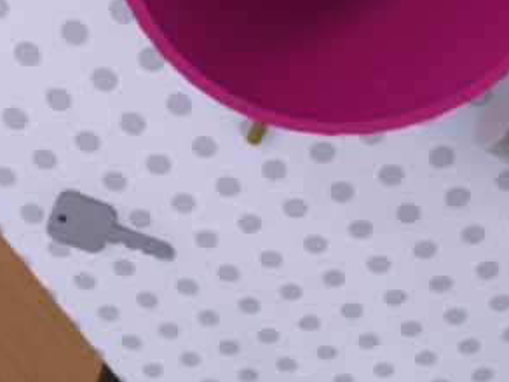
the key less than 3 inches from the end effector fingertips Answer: No
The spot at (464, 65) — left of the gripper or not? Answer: No
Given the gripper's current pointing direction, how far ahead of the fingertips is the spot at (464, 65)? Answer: 1.6 inches
